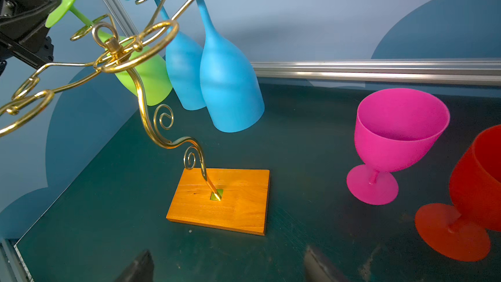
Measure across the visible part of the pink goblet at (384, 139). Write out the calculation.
Real size ≈ 17.9 cm
Opposite edges: (349, 189), (420, 91)
Size in the image = √((420 - 349)² + (189 - 91)²) = 121 px
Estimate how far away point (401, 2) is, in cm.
35.0
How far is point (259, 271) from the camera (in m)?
0.327
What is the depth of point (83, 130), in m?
0.710
